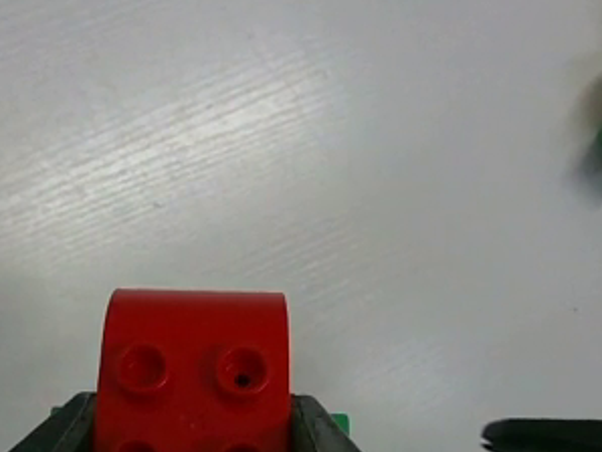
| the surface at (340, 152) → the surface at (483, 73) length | 0.095 m |
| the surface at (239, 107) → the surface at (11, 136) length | 0.105 m |
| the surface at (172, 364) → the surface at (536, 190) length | 0.358 m |
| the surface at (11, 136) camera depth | 0.328 m |
